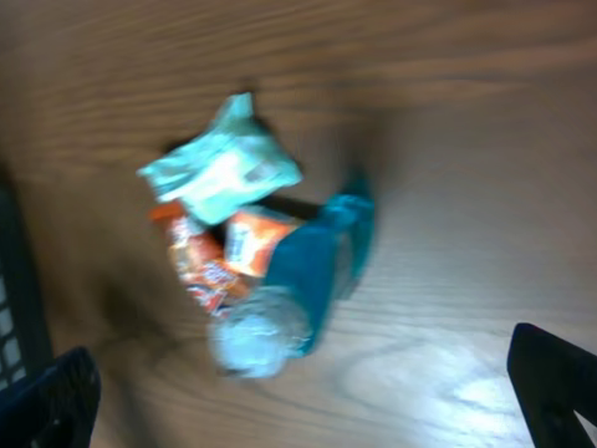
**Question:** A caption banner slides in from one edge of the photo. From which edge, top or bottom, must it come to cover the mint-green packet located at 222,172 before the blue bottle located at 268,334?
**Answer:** top

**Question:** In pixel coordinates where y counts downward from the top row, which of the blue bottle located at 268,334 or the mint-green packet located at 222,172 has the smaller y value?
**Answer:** the mint-green packet

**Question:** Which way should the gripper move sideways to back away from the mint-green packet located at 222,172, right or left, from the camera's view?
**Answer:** right

